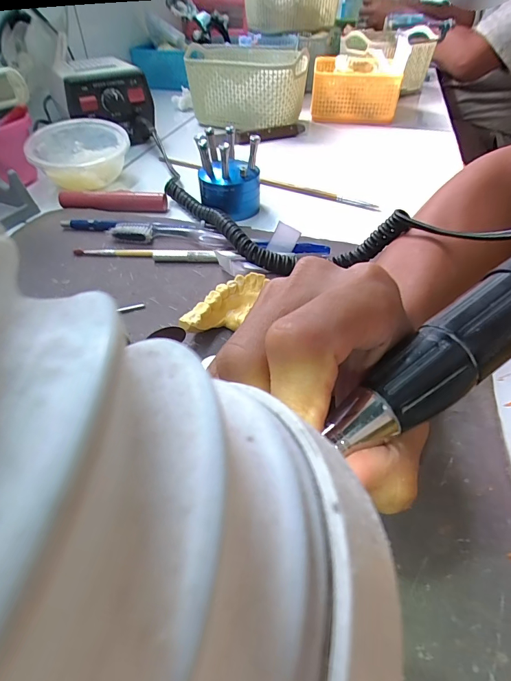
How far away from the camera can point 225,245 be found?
32.5 cm

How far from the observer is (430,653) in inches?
5.34

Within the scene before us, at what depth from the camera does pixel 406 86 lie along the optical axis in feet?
2.15

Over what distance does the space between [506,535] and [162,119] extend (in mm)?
745

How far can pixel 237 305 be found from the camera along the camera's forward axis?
0.837 ft

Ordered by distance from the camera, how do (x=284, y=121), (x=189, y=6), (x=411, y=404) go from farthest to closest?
(x=189, y=6)
(x=284, y=121)
(x=411, y=404)

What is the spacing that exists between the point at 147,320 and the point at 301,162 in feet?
1.33

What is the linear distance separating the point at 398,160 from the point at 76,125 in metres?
0.46

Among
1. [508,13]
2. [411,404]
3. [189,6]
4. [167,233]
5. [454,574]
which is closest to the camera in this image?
[411,404]

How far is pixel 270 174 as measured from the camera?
1.930ft

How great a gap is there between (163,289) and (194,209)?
114mm

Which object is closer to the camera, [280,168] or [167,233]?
[167,233]

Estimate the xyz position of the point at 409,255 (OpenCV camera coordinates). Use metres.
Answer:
(0.095, -0.052, 0.234)

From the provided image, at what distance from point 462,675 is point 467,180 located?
10.83 inches

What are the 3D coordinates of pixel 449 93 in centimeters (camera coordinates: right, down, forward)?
(52.5, -66.9, 103.0)

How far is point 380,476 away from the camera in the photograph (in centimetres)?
11.2

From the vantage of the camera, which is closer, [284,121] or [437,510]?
[437,510]

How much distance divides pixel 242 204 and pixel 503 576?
0.32m

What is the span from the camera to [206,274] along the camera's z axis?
0.30 metres

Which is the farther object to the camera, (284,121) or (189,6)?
(189,6)

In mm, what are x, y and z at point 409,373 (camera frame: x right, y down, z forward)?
(49, 10, 120)

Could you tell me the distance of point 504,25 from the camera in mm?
836

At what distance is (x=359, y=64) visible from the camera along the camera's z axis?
1.770 feet
